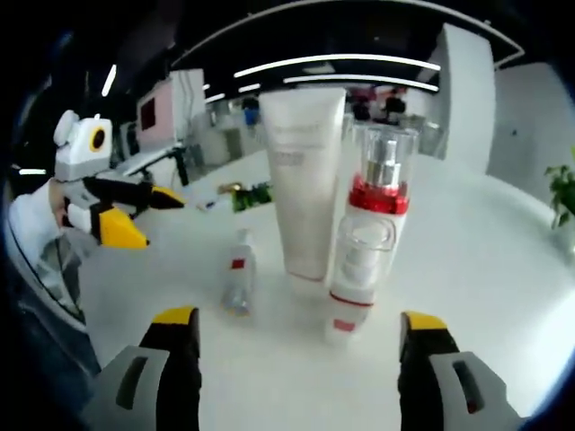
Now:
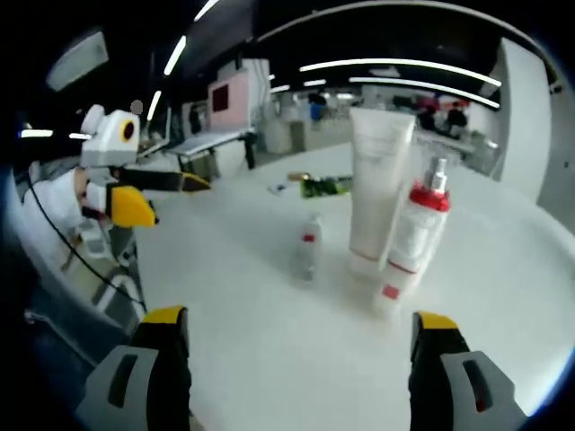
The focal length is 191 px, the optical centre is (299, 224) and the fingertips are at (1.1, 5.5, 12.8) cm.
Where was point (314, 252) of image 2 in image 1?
[246, 279]
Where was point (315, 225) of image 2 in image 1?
[244, 247]
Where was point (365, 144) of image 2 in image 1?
[281, 138]
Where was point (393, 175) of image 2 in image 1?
[323, 173]
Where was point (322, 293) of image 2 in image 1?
[263, 327]
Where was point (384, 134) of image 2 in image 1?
[306, 121]
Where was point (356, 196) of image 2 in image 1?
[279, 207]
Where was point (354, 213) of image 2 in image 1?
[281, 228]
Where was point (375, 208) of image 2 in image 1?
[306, 220]
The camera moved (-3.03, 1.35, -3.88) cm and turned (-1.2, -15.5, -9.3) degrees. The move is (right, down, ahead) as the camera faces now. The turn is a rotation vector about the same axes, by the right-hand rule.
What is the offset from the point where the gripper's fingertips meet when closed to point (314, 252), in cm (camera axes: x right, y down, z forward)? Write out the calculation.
Match in image 1: (246, 279)
Lens distortion: too large to triangulate
Depth by eye: about 23.1 cm
Right of the camera = (x - centre x) * depth / focal length = (314 - 299) * 23.1 / 191 = 1.8 cm
Down from the camera = (y - centre y) * depth / focal length = (252 - 224) * 23.1 / 191 = 3.4 cm
From the fingertips = (right, down, depth) - fingertips = (1.8, 3.4, 23.1) - (1.1, 5.5, 12.8) = (0.7, -2.1, 10.3) cm
If I closed now, would that point be between the fingertips? no
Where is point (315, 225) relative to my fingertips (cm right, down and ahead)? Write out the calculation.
Match in image 1: (244, 247)
Lens distortion: too large to triangulate
Depth by eye: about 27.4 cm
Right of the camera = (x - centre x) * depth / focal length = (315 - 299) * 27.4 / 191 = 2.3 cm
Down from the camera = (y - centre y) * depth / focal length = (225 - 224) * 27.4 / 191 = 0.1 cm
From the fingertips = (right, down, depth) - fingertips = (2.3, 0.1, 27.4) - (1.1, 5.5, 12.8) = (1.2, -5.4, 14.6) cm
If I closed now, would that point be between the fingertips? no
